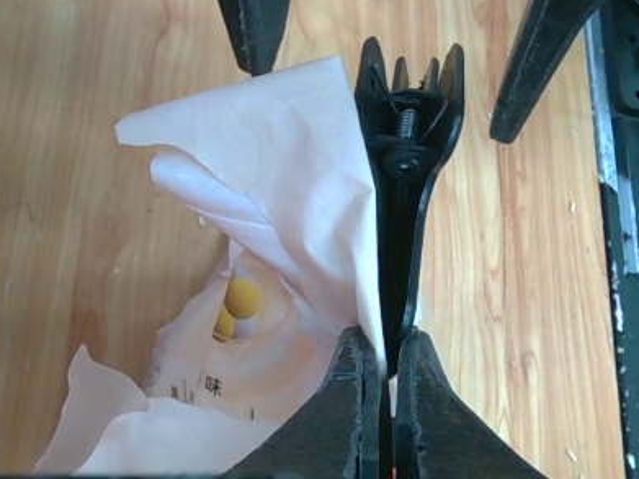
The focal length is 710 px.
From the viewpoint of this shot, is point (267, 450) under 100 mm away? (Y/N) Y
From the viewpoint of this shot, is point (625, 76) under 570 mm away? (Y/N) Y
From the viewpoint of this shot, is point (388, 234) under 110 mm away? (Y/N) N
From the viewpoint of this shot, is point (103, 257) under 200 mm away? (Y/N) N
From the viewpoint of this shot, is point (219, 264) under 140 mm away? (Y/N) N
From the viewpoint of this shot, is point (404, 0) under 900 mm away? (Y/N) Y
